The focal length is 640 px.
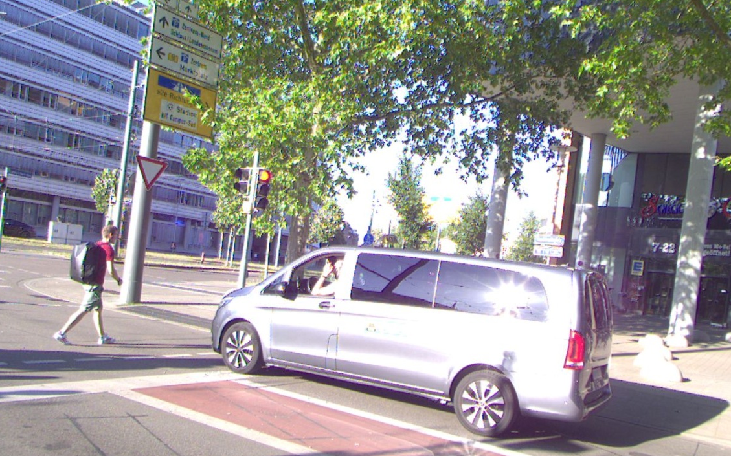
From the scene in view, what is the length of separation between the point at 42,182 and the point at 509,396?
65.7 m

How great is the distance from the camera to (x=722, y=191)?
36.5 meters

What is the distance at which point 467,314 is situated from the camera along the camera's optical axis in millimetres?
7002

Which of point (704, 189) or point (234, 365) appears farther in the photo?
point (704, 189)

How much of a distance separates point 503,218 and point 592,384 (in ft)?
81.9

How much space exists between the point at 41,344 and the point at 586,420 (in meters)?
7.14

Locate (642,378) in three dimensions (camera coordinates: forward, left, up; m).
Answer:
(12.67, -5.54, -2.89)

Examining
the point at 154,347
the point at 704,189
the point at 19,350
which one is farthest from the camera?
the point at 704,189

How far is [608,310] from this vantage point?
23.8 feet

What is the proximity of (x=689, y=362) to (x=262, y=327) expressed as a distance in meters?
14.0

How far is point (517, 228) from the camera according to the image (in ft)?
179

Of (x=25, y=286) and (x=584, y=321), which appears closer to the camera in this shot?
(x=584, y=321)

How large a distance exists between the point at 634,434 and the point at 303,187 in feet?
33.7

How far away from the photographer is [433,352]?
23.0ft

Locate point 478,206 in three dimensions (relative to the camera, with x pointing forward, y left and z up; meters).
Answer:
(46.44, -8.11, 1.45)

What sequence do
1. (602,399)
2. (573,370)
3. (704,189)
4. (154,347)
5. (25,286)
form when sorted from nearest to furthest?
1. (573,370)
2. (602,399)
3. (154,347)
4. (25,286)
5. (704,189)

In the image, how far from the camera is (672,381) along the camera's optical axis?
1249cm

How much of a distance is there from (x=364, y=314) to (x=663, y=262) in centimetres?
3520

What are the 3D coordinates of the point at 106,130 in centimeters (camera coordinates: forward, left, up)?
(6865, 2761, 994)

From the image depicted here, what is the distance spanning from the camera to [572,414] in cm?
622

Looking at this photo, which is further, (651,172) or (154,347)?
(651,172)

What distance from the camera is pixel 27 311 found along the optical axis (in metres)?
11.8

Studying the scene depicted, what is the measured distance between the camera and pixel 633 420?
853 cm
